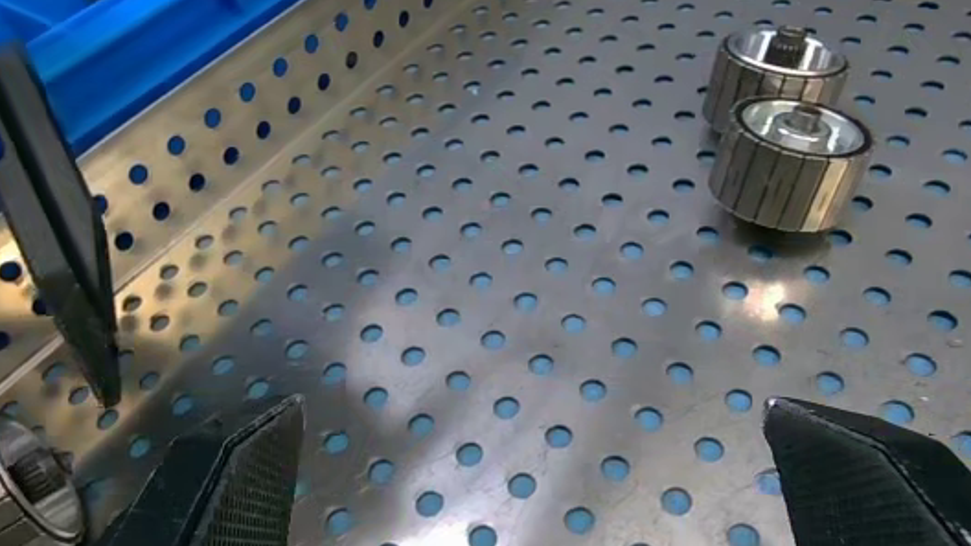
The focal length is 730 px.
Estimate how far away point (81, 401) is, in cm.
19.6
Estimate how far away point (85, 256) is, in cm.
14.3
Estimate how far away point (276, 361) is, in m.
0.195
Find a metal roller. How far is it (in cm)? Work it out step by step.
Location: (791, 162)
Opposite edges: (721, 142), (855, 186)
Size in the image = sqrt((855 - 721)**2 + (186 - 142)**2) = 141 px
Real size ~ 3.4 cm
Distance = focal length * real size / size in the image = 730 * 3.4 / 141 = 17.6 cm
